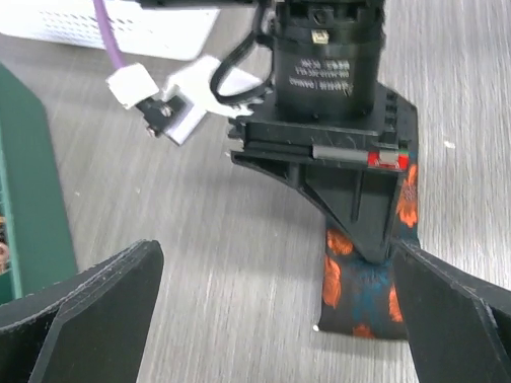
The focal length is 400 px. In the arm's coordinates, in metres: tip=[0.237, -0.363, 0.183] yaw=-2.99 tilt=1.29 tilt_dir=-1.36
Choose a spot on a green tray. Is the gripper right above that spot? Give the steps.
Green tray: pixel (8, 170)
Going straight down, the gripper lands at: (322, 310)
Gap right in the picture ≈ -0.233 m
Gap up in the picture ≈ 0.103 m
Picture right, in the arm's axes = (cos(yaw), sin(yaw)) = (cos(-2.99), sin(-2.99)) = (-0.989, -0.151)
Picture up, in the arm's axes = (-sin(yaw), cos(yaw)) = (0.151, -0.989)
Move = gap right × picture right + gap up × picture up = -0.233 × (-0.989, -0.151) + 0.103 × (0.151, -0.989) = (0.246, -0.067) m
New position = tip + move = (0.237, -0.363) + (0.246, -0.067) = (0.483, -0.430) m
Distance to move = √(0.246² + (-0.067)²) = 0.255 m
Lined up (within 0.02 m)? 0.255 ≥ 0.02, so no
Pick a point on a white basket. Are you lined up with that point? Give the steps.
White basket: pixel (170, 33)
Going straight down, the gripper lands at: (322, 310)
Gap right in the picture ≈ -0.124 m
Gap up in the picture ≈ 0.244 m
Picture right, in the arm's axes = (cos(yaw), sin(yaw)) = (cos(-2.99), sin(-2.99)) = (-0.989, -0.151)
Picture up, in the arm's axes = (-sin(yaw), cos(yaw)) = (0.151, -0.989)
Move = gap right × picture right + gap up × picture up = -0.124 × (-0.989, -0.151) + 0.244 × (0.151, -0.989) = (0.159, -0.223) m
New position = tip + move = (0.237, -0.363) + (0.159, -0.223) = (0.396, -0.586) m
Distance to move = √(0.159² + (-0.223)²) = 0.274 m
Lined up (within 0.02 m)? 0.274 ≥ 0.02, so no
